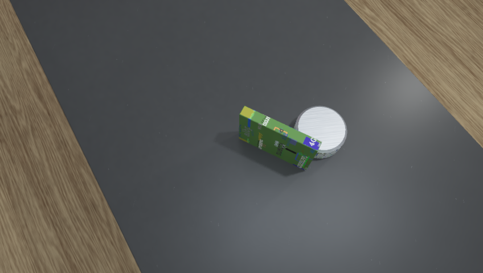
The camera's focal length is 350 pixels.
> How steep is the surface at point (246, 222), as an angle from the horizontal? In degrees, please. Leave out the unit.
0
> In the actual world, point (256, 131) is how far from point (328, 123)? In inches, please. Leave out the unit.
5
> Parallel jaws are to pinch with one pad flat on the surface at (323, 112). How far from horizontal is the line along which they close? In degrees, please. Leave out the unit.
90
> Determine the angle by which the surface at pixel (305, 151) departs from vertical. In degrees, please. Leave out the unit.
0
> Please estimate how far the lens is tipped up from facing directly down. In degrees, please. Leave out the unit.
22
